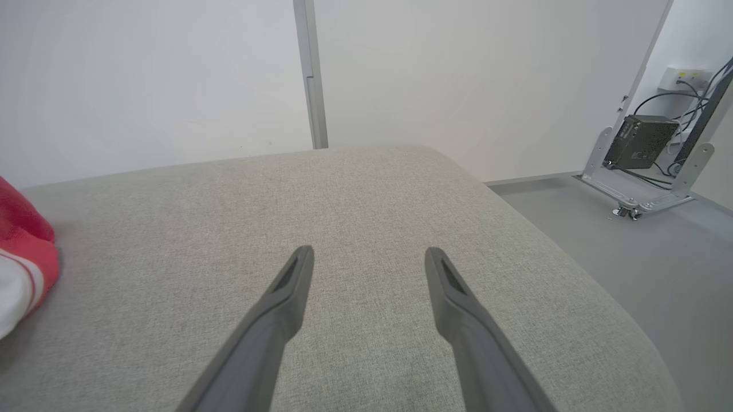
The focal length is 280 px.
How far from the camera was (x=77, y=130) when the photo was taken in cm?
56.4

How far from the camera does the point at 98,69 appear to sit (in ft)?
1.694

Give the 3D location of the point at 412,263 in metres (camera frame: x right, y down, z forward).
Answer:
(0.043, 0.054, 0.259)

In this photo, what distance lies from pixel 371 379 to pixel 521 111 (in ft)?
2.821

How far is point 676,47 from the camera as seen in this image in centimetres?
96.1

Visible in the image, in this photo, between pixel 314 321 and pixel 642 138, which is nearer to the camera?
pixel 314 321

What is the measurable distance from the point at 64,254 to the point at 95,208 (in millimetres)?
86

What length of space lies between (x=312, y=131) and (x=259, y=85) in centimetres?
15.4

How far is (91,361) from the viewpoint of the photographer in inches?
7.20

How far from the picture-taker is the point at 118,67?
1.720ft

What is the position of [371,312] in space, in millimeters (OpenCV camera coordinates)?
(5, 84, 219)

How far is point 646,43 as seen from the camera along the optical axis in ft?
2.463

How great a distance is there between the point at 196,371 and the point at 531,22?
2.952ft

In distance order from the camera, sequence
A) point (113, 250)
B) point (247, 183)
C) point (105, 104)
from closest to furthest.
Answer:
point (113, 250)
point (247, 183)
point (105, 104)

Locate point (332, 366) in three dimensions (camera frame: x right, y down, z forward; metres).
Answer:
(-0.022, 0.108, 0.187)

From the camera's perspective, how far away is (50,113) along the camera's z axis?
534 millimetres

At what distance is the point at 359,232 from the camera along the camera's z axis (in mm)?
293

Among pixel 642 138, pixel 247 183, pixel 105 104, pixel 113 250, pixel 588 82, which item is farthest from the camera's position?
pixel 642 138

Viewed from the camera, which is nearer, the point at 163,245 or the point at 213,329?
the point at 213,329

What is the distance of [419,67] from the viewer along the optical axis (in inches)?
26.74

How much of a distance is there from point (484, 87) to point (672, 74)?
913 mm

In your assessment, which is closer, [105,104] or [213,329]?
[213,329]

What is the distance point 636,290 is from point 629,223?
320 mm
